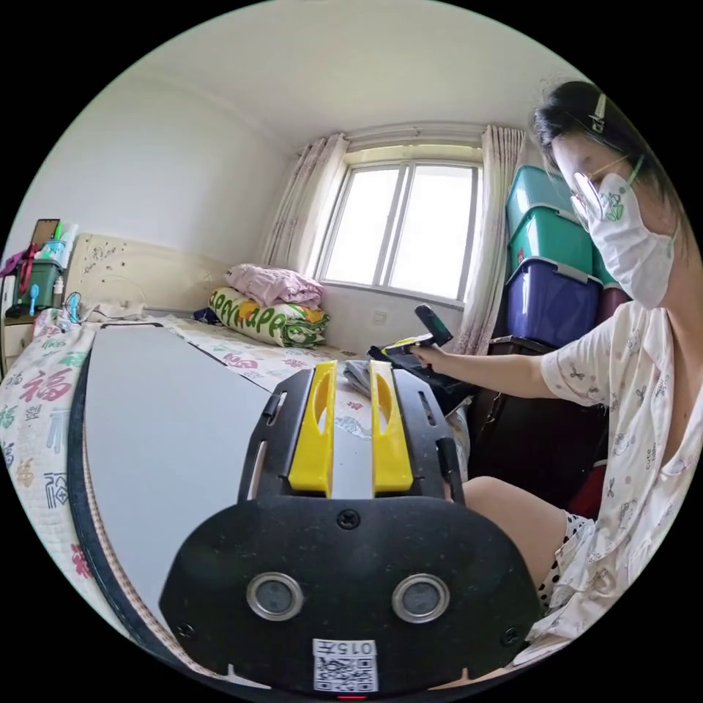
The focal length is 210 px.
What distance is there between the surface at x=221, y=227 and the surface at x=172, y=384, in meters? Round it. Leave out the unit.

2.3

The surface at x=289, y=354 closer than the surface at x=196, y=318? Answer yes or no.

yes

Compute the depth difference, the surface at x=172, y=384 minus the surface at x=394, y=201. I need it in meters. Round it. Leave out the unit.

-1.4

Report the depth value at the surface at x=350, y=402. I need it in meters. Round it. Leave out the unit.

0.7

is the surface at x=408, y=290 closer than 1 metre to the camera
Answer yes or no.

no

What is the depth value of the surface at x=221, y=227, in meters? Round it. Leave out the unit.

1.7

